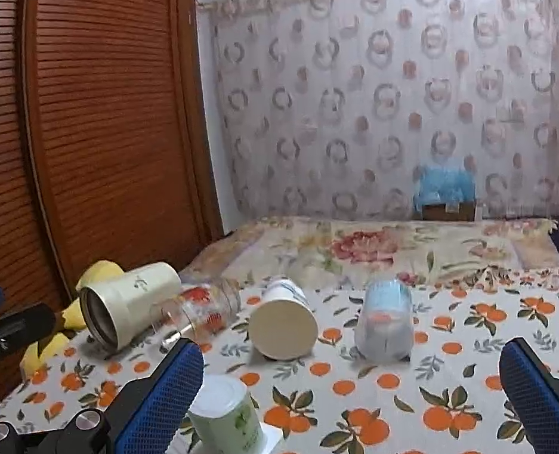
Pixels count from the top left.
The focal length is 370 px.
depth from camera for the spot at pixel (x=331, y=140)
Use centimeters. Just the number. 222.8
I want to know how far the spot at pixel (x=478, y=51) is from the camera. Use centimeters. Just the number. 171.3
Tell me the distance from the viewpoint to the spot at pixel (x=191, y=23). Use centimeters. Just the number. 212.6
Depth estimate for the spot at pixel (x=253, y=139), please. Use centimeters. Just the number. 242.1
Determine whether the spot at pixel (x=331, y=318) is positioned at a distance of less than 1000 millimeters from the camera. Yes.
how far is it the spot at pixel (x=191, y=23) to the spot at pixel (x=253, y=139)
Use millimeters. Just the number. 924
